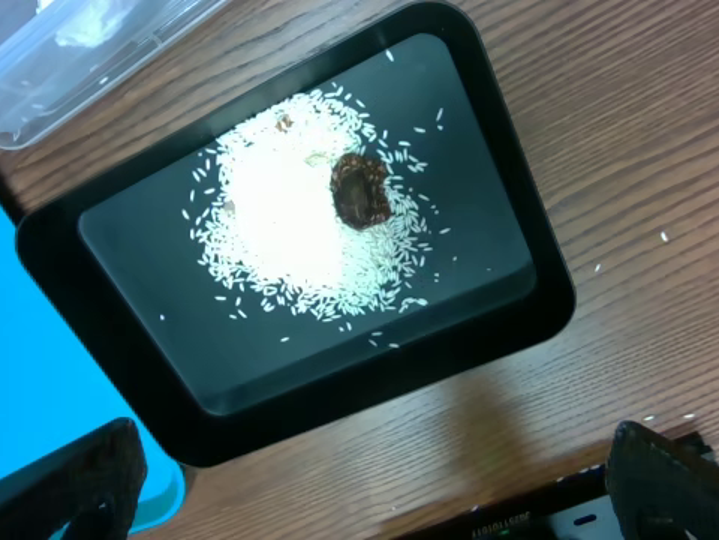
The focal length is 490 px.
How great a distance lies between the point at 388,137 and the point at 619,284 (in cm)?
17.0

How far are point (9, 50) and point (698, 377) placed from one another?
0.410 m

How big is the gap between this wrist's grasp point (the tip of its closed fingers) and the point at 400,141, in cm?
21.0

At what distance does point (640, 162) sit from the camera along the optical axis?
0.272m

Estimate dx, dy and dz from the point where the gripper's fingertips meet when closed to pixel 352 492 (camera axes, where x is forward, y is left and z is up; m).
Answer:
(0.278, 0.007, -0.136)

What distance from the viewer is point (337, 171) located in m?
0.282

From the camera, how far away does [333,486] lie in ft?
1.224

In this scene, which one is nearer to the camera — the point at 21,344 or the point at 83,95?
the point at 83,95

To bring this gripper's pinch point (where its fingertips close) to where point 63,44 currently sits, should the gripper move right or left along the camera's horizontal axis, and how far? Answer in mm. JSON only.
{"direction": "left", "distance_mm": 136}

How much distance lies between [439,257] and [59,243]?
0.230 metres

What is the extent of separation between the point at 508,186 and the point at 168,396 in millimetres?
260

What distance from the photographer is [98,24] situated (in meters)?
0.229

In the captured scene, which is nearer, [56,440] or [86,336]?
[86,336]

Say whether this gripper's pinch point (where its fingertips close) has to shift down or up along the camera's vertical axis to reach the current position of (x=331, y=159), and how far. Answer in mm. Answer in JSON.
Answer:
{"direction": "up", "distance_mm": 98}

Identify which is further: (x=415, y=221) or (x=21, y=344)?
(x=21, y=344)

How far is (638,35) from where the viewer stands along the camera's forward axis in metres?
0.249

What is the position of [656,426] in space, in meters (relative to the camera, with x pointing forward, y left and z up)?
(0.333, -0.209, -0.110)

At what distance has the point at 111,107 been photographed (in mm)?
283

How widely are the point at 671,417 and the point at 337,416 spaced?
232mm

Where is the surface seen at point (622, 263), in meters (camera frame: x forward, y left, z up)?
(0.294, -0.162, 0.004)

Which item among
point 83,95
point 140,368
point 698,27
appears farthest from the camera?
point 140,368

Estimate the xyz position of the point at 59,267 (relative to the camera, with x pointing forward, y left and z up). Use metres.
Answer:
(0.293, 0.179, 0.001)

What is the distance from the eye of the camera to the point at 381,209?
0.287m

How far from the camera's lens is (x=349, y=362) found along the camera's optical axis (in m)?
0.328

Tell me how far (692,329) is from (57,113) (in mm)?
410

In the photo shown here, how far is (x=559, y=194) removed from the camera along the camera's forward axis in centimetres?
28.2

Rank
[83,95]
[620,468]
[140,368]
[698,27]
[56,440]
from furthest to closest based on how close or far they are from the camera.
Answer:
[56,440] > [140,368] > [83,95] > [698,27] > [620,468]
